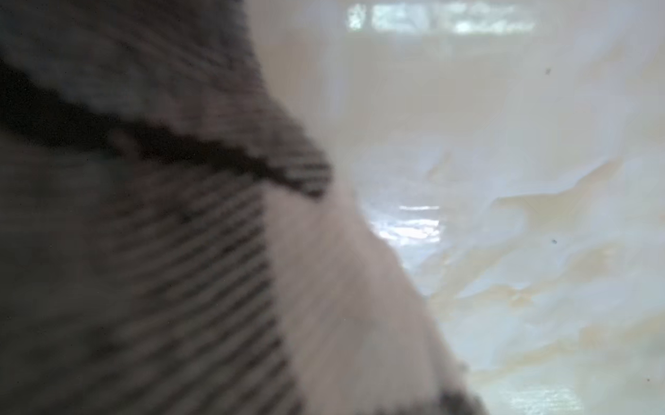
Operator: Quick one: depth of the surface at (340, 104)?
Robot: Around 7.0 cm.
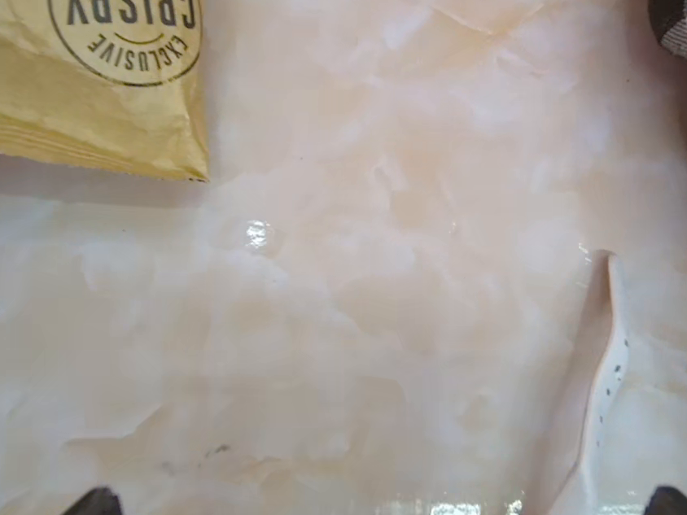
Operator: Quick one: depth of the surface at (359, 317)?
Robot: Around 16.8 cm.
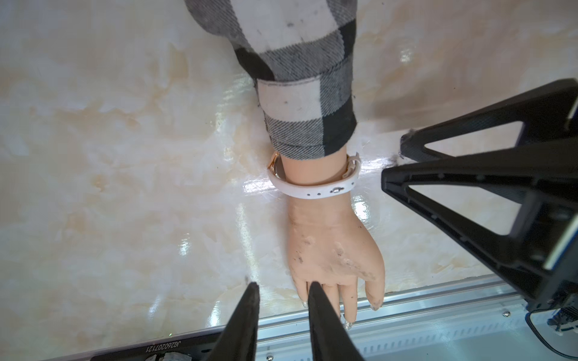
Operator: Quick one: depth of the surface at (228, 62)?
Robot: Around 14.0 cm.
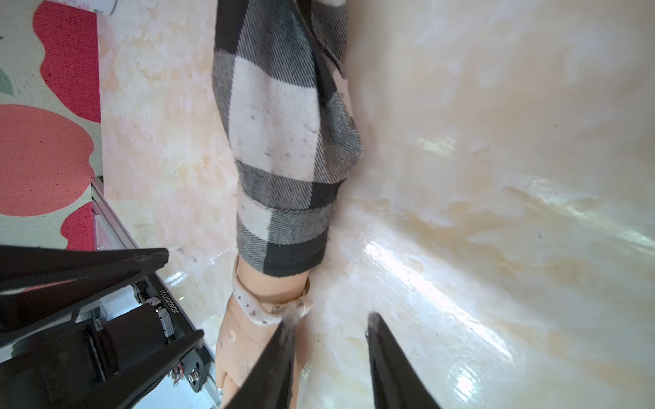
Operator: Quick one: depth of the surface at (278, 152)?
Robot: Around 9.7 cm.
